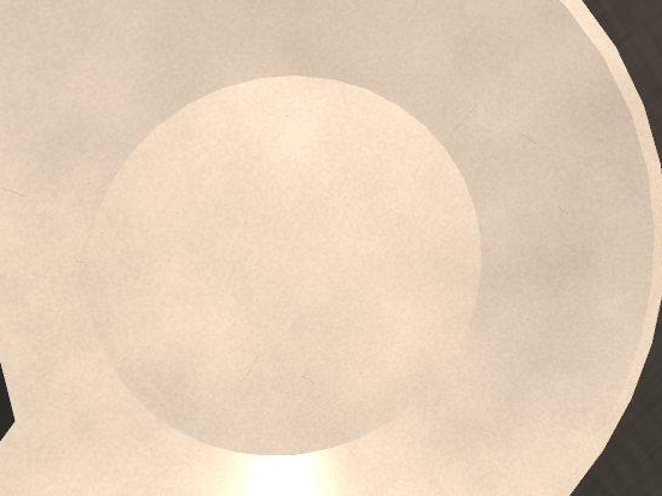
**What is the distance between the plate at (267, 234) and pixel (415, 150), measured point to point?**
35 mm

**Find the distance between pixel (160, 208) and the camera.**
131 mm

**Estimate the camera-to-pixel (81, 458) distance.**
133 mm

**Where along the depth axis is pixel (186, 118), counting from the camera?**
128 mm

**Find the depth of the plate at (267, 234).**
137 mm

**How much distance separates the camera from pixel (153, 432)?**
141 mm

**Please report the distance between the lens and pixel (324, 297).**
143 mm

